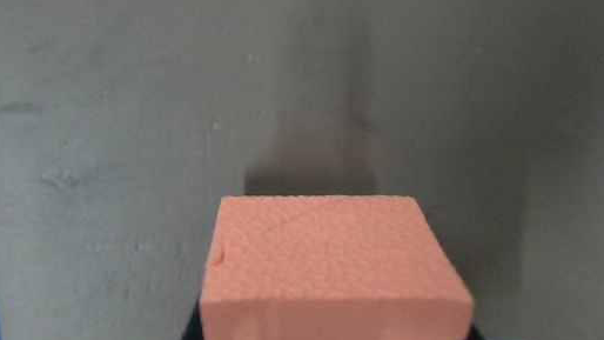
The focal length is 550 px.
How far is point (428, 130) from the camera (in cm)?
17.5
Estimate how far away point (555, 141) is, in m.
0.176
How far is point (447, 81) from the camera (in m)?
0.172
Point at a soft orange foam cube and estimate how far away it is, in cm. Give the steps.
Location: (333, 293)
Edge pixels: (201, 294), (469, 294)
Size in pixels = 469 - 201 = 268 px
Real size ≈ 5.7 cm
Depth = focal length * real size / size in pixels = 550 * 5.7 / 268 = 11.7 cm
